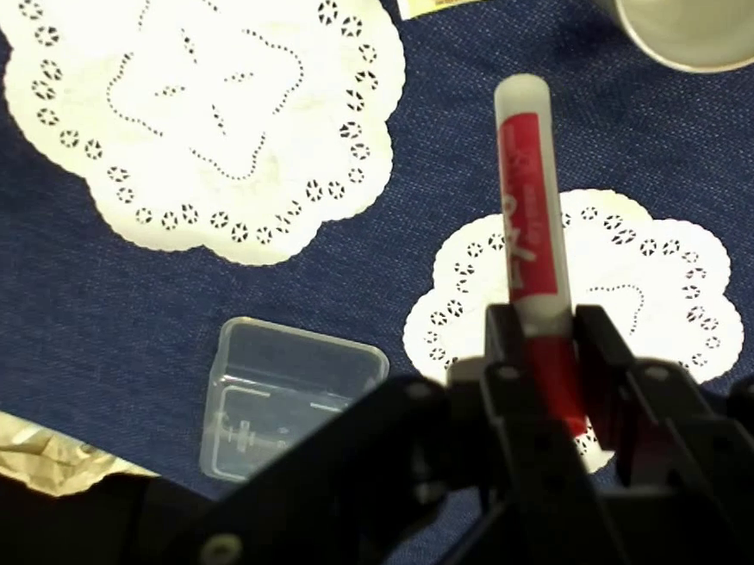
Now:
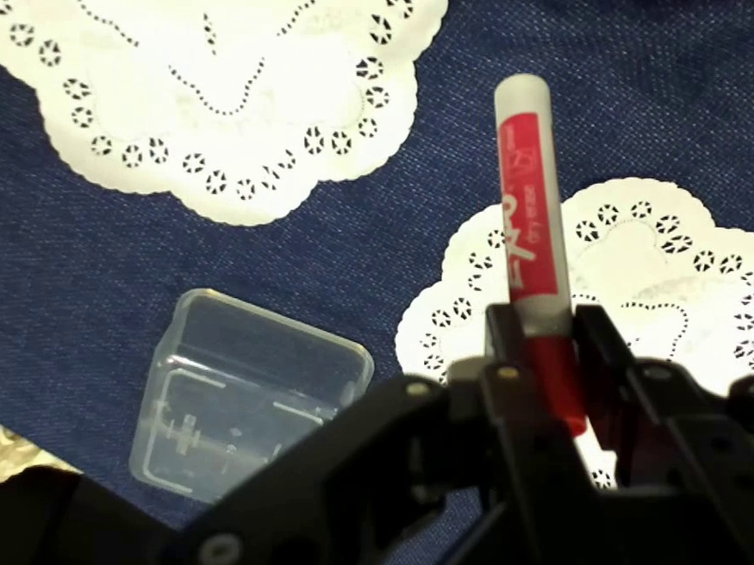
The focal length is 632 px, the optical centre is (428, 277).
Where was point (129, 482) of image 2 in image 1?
[200, 479]
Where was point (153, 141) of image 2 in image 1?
[185, 207]
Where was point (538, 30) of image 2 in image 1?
[482, 84]
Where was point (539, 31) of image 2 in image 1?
[483, 85]
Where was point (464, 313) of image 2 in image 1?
[457, 312]
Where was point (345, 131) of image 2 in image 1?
[338, 180]
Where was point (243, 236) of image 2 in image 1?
[267, 272]
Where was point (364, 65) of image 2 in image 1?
[345, 129]
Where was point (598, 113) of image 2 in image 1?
hidden
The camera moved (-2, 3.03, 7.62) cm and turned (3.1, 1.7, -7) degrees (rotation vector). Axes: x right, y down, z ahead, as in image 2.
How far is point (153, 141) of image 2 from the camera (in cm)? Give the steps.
Same point in image 1: (185, 207)
Lens distortion: small
Without the rotation = (185, 207) rotated by (-3.1, -1.7, 7) degrees = (173, 210)
Shift in y = 210 − 141 = 69 px
Pixels from centre = 210 − 277 = -67 px
Depth = (focal length × move down − pixels from centre × move ahead) / shift = (632 × 3.03 − (-67) × 7.62) / 69 = (1914.96 − (-510.54)) / 69 = 2425.5 / 69 = 35.2 cm
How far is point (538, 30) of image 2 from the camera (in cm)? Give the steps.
Same point in image 1: (482, 84)
Lens distortion: small
Without the rotation = (482, 84) rotated by (-3.1, -1.7, 7) degrees = (483, 128)
Shift in y = 128 − 30 = 98 px
Pixels from centre = 128 − 277 = -149 px
Depth = (focal length × move down − pixels from centre × move ahead) / shift = (632 × 3.03 − (-149) × 7.62) / 98 = (1914.96 − (-1135.38)) / 98 = 3050.34 / 98 = 31.1 cm
